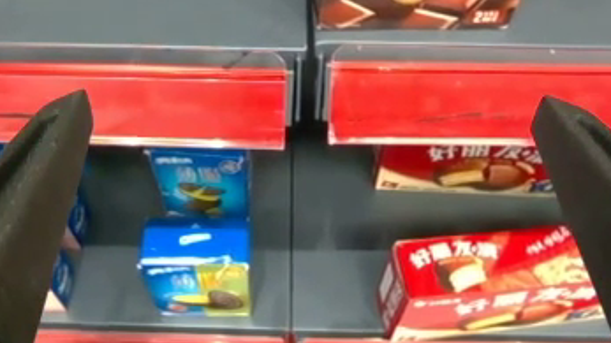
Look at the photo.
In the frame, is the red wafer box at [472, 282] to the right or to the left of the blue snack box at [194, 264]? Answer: right
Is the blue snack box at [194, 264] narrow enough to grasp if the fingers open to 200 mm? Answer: yes
